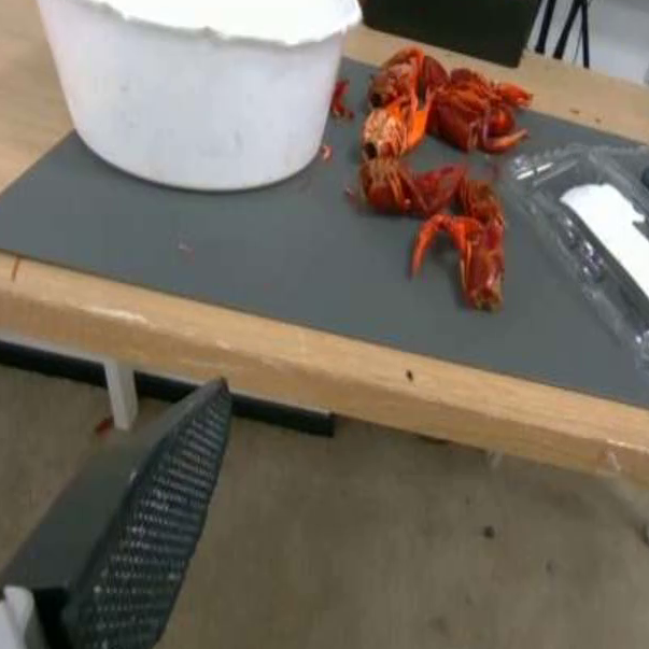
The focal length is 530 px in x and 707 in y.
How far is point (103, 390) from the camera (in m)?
1.24
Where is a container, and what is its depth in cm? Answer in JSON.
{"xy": [198, 47], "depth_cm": 30.2}
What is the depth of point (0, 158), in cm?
34.2
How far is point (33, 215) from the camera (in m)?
0.31
